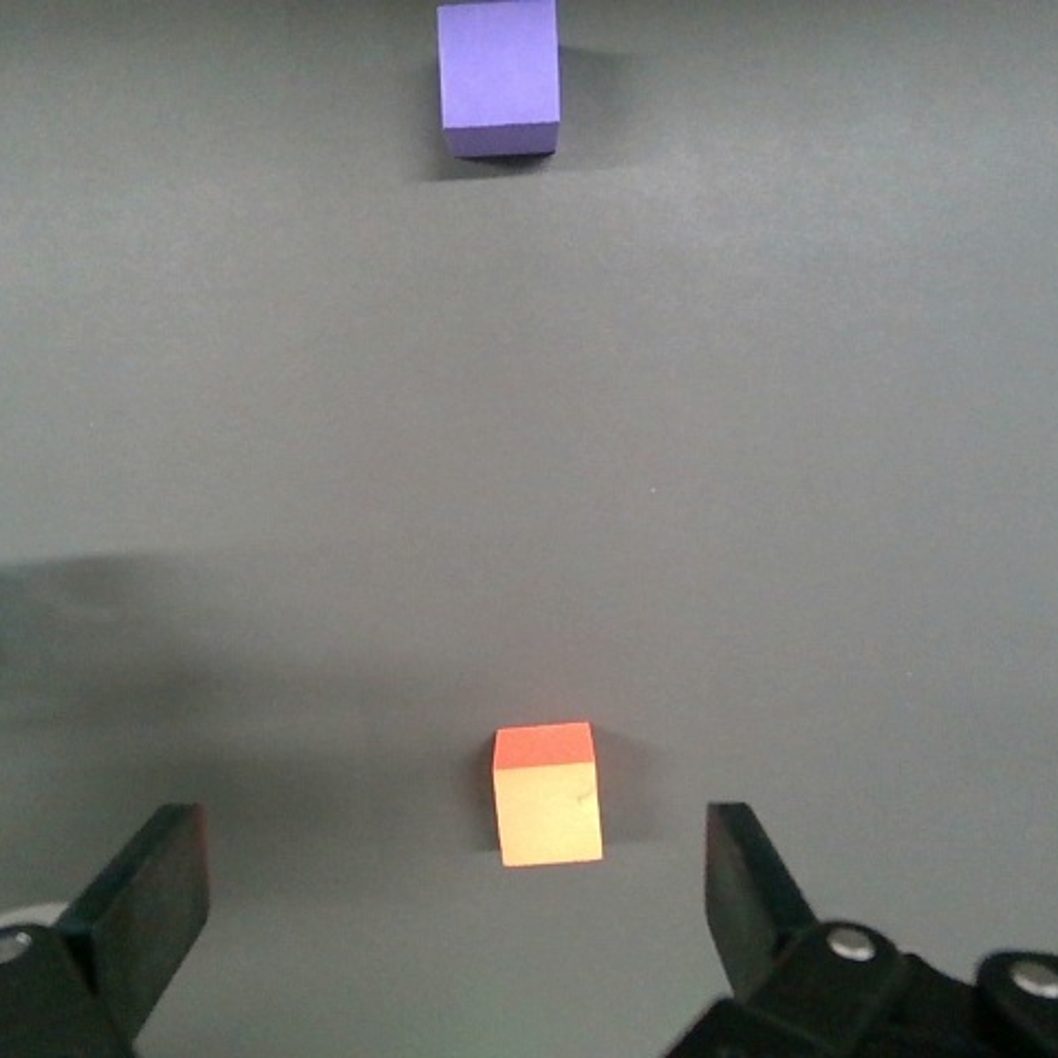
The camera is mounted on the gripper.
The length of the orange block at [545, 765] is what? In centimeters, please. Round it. 8 cm
